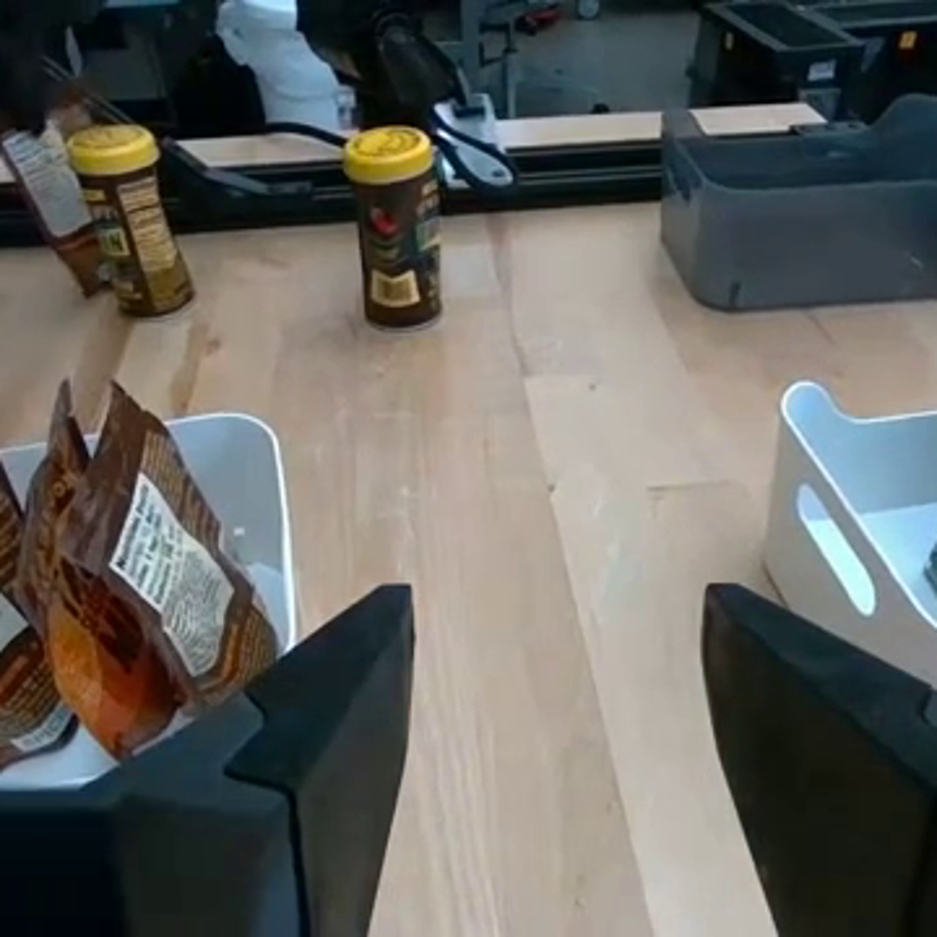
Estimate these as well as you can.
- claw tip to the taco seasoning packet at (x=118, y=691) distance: 22.4 centimeters
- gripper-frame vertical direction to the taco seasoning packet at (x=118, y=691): down
